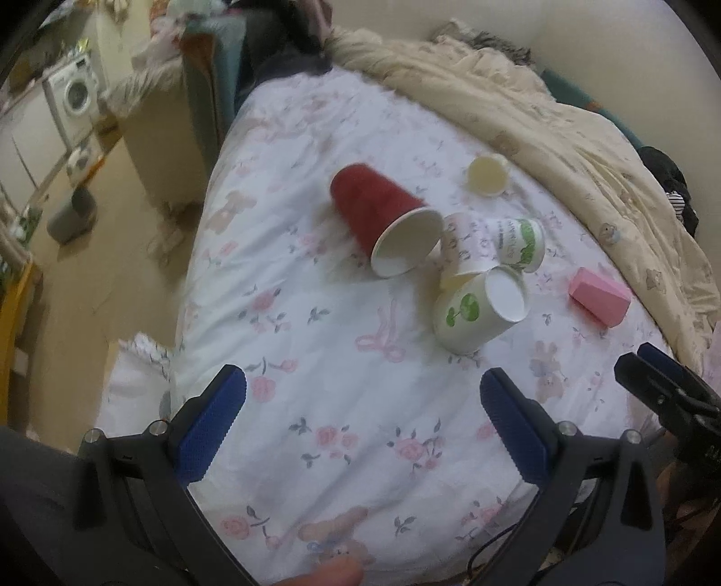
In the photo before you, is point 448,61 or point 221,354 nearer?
point 221,354

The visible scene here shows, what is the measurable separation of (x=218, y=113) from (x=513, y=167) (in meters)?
0.587

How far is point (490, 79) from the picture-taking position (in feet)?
2.609

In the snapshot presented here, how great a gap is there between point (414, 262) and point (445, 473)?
21.9 centimetres

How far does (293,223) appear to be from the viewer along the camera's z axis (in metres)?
0.306

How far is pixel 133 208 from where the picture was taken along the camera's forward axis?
2.919 feet

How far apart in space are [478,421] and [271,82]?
718 mm

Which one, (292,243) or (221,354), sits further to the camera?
(292,243)

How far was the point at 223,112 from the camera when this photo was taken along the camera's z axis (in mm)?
384

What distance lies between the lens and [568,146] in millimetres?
501

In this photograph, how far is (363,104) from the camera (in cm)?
50.1

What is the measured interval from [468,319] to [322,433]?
155 mm

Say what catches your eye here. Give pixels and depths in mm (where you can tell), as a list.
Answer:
- pink cup [599,295]: 295 mm
- washing machine [75,97]
- green-banded white cup [517,243]: 289 mm
- cream blanket [563,131]: 592 mm
- floral bedsheet [315,360]: 230 mm
- cream cup [487,173]: 398 mm

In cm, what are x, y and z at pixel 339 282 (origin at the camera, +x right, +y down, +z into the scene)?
(-2.3, -0.7, 28.2)

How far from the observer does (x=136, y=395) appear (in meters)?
0.425

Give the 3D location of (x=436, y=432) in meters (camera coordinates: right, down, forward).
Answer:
(0.066, 0.127, 0.217)

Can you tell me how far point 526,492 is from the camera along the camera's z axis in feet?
0.577

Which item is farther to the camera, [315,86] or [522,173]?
[315,86]
